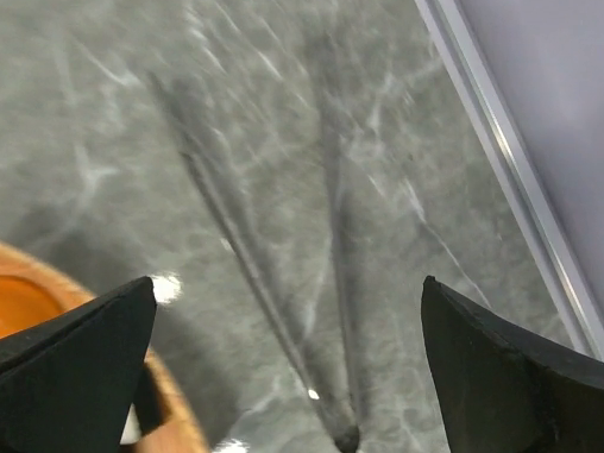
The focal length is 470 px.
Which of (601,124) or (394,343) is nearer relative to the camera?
(601,124)

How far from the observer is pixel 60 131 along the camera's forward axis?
1.049ft

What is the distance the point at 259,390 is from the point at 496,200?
206 millimetres

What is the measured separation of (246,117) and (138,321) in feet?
0.695

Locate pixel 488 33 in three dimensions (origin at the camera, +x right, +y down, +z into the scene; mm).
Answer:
(127, -132, 320)

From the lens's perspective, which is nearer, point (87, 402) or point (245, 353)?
point (87, 402)

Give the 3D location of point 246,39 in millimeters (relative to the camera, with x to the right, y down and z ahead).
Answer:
(-38, -129, 324)

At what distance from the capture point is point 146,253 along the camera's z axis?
0.316 metres

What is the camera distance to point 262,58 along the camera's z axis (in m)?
0.323

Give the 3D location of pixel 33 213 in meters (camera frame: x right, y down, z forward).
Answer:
(-0.183, -0.009, 0.317)

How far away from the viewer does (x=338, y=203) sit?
318 mm

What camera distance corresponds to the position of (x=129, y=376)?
0.128 m

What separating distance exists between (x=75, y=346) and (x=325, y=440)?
0.250 m

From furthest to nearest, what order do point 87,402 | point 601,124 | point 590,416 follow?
point 601,124
point 87,402
point 590,416

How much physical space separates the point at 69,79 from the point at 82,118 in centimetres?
2.9

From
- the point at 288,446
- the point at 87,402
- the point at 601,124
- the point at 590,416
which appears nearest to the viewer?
the point at 590,416

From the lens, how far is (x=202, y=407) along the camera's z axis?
0.311 meters

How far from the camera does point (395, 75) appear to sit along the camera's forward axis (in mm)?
323

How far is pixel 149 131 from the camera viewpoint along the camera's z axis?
0.320 m

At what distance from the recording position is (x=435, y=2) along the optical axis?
12.84 inches

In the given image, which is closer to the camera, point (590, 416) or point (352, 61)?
point (590, 416)

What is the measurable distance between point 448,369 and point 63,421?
0.090 metres

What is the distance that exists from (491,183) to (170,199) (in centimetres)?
21.9
